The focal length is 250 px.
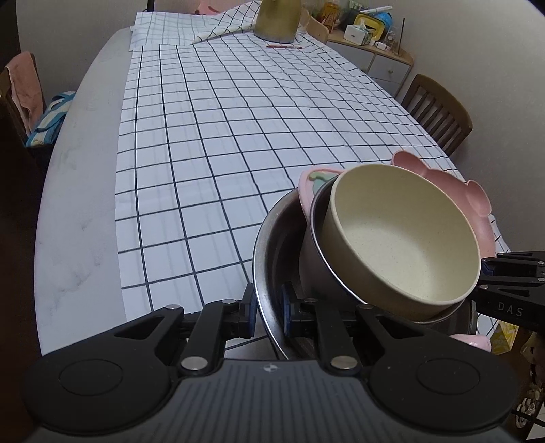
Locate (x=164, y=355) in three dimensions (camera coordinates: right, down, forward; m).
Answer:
(-0.033, 0.039, 0.067)

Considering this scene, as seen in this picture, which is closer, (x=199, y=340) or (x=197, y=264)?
(x=199, y=340)

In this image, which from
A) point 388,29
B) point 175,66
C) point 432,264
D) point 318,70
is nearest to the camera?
point 432,264

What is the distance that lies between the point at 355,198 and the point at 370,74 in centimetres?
116.0

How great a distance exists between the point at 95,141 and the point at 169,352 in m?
0.351

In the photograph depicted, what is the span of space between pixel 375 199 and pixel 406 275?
0.187 feet

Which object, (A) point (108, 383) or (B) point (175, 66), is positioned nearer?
(A) point (108, 383)

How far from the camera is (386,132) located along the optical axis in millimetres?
460

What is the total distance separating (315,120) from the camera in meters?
0.413

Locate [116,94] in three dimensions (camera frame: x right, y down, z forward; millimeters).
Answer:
(-284, -247, 358)

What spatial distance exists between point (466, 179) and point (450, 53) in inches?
24.44

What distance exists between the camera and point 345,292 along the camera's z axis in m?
0.109

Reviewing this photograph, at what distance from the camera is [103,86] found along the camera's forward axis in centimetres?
37.0

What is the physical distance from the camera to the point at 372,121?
0.471 metres

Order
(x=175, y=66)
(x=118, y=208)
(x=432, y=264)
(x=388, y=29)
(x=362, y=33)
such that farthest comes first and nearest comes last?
(x=388, y=29)
(x=362, y=33)
(x=175, y=66)
(x=118, y=208)
(x=432, y=264)

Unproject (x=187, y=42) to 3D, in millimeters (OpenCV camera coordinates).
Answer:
(-229, -512, 536)

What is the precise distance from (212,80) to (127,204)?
0.321m

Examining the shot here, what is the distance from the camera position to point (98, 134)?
29.7cm

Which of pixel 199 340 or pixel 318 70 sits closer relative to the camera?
pixel 199 340

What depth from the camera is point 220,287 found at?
0.742 feet

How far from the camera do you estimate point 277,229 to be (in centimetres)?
15.2

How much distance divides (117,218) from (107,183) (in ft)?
0.189

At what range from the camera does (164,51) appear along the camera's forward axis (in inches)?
19.34
